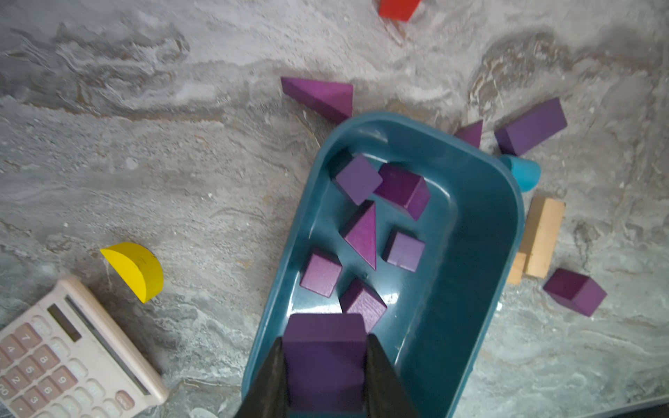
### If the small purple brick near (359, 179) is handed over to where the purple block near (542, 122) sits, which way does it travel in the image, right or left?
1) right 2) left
1)

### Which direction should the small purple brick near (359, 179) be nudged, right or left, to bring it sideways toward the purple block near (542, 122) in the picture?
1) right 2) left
1)

